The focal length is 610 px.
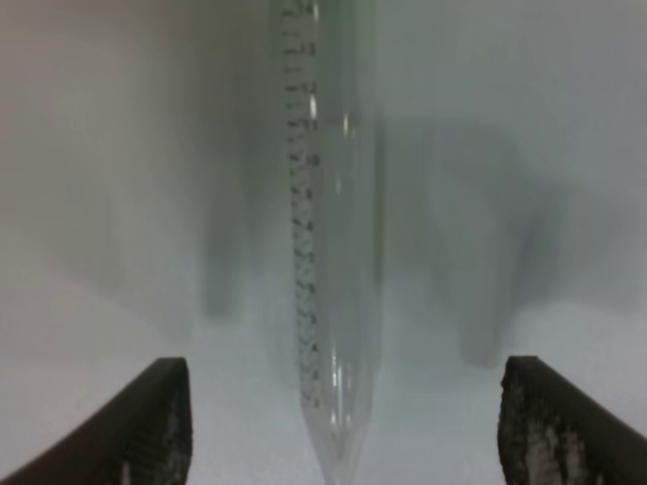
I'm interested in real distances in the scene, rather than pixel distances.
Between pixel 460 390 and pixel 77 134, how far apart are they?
3.86 inches

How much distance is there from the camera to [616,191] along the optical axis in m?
0.132

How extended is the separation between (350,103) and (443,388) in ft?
0.230

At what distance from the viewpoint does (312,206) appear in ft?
0.448

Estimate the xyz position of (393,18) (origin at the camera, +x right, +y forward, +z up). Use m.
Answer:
(0.015, 0.126, 0.047)

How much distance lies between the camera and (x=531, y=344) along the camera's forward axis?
14.1 centimetres

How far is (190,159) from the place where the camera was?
0.137 m

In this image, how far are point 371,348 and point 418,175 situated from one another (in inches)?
1.66

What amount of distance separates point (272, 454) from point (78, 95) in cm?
9.6

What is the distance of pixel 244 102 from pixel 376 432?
0.277 feet

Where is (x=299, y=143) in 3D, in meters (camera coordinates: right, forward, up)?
(-0.005, 0.134, 0.022)

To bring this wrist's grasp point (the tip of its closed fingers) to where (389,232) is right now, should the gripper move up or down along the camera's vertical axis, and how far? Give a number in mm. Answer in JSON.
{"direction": "up", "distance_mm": 34}

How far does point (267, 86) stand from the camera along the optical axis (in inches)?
5.17

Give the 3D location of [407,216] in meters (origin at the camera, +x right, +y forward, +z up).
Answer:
(0.019, 0.136, 0.007)

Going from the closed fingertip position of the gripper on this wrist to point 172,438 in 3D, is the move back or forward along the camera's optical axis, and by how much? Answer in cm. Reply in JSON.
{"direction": "back", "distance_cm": 3.2}

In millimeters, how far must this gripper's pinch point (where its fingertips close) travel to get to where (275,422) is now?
38

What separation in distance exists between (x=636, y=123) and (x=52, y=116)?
0.126m

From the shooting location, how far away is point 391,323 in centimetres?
14.3

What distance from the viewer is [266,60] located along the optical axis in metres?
0.130

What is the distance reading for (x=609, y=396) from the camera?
143 millimetres

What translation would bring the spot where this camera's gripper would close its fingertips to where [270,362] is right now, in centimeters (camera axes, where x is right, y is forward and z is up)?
(-1.7, 2.8, 0.3)

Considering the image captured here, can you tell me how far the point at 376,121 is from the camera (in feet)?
0.431
